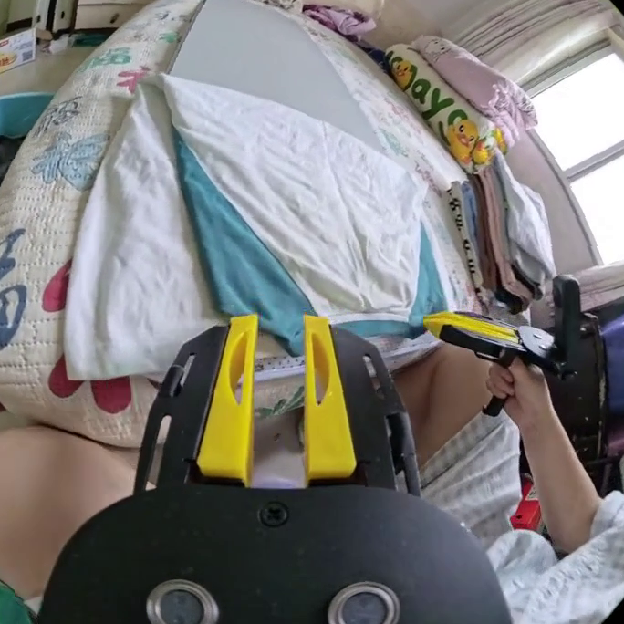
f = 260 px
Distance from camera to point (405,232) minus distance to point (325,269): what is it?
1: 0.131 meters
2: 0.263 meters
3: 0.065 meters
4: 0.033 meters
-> 1
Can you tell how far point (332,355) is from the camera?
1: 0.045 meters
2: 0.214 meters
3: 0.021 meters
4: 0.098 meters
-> 4
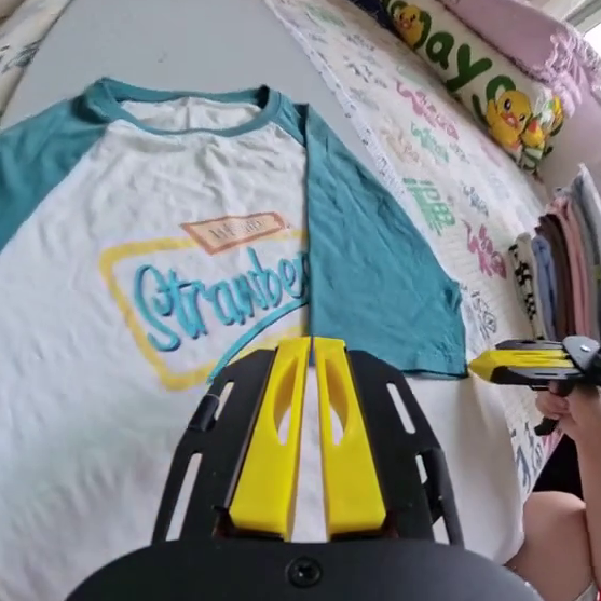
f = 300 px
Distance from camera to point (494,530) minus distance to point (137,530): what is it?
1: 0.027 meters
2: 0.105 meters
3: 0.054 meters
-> 2
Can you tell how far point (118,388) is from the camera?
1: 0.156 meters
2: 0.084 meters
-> 1
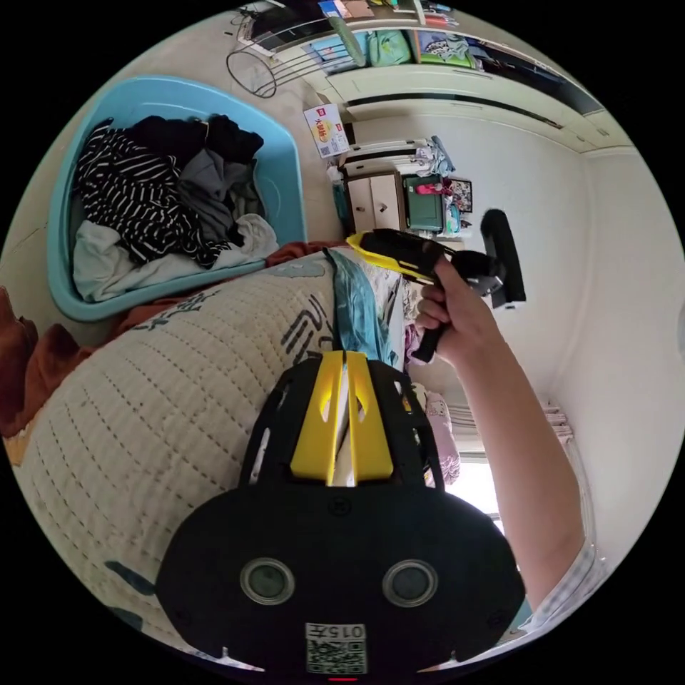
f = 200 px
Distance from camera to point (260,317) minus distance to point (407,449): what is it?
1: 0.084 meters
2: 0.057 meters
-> 2
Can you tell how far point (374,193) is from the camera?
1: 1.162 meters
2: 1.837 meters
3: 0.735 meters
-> 1
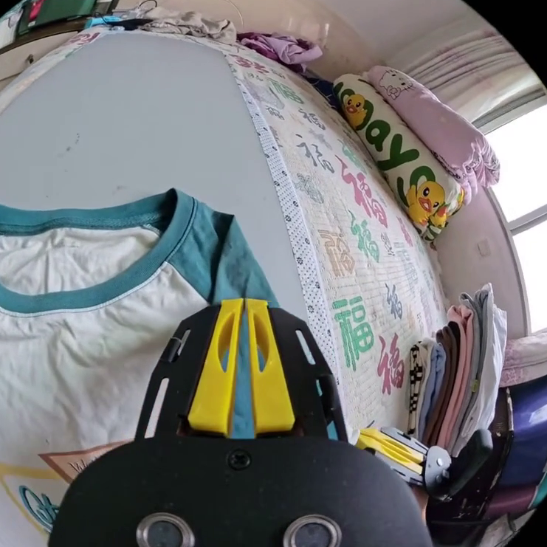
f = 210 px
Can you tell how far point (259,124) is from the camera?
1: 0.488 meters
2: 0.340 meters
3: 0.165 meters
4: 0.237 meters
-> 2
